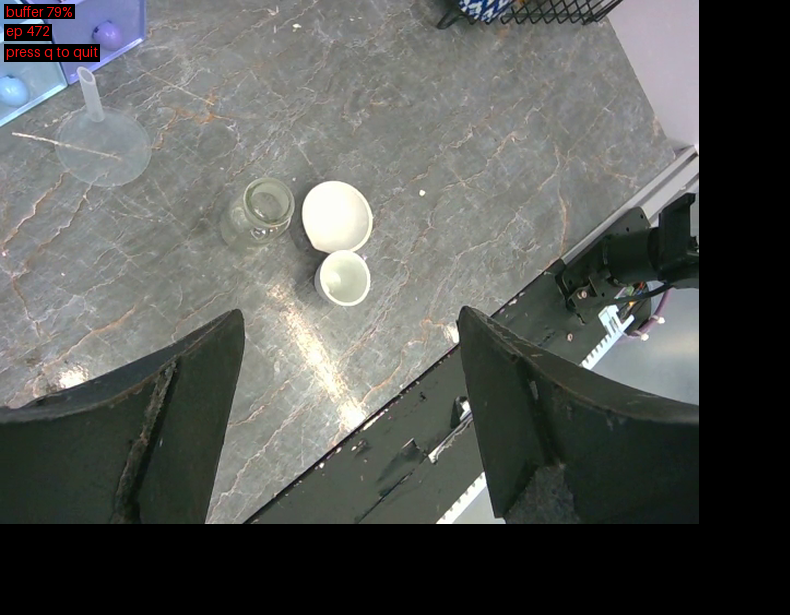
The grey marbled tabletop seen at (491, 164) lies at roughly 48.8 centimeters from the camera.
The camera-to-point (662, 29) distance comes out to 61.5 centimeters.
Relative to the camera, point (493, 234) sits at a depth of 47.4 centimeters.
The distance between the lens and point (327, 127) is 40.7 centimeters.
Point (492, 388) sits 11.1 centimeters from the camera.
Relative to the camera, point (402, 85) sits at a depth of 45.2 centimeters.
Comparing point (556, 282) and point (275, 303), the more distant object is point (556, 282).
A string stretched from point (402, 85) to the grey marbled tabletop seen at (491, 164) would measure 13.6 centimeters.
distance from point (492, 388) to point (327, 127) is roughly 34.3 centimeters
